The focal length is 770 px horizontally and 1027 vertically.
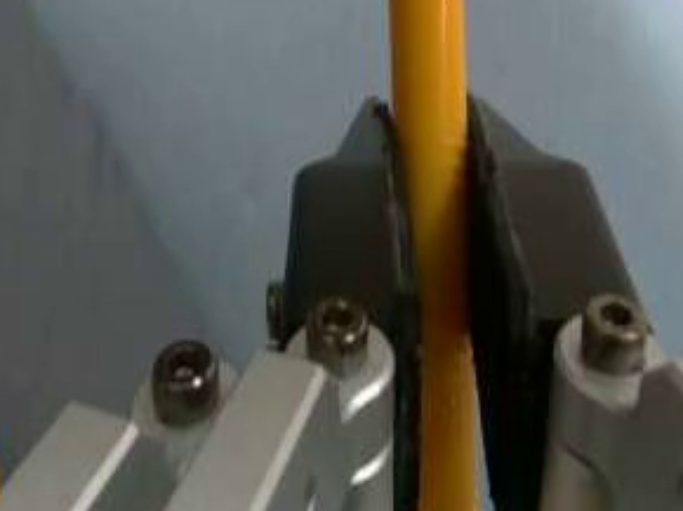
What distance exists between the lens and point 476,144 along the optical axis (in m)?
0.122

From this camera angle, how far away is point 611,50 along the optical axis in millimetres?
475

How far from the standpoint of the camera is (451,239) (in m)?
0.122

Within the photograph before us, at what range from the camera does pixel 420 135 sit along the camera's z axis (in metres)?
0.121

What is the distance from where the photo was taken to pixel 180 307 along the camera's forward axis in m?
0.584

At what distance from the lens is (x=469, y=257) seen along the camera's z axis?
121 millimetres

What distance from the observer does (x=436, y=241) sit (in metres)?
0.121

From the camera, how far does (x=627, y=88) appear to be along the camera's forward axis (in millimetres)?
473
